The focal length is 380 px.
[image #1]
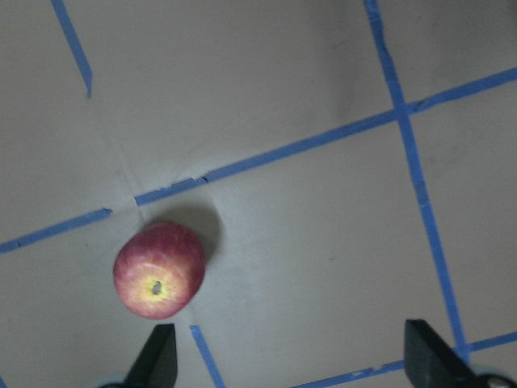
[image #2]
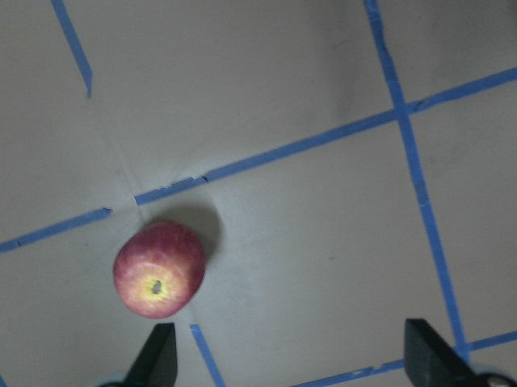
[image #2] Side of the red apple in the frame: left.
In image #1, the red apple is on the left.
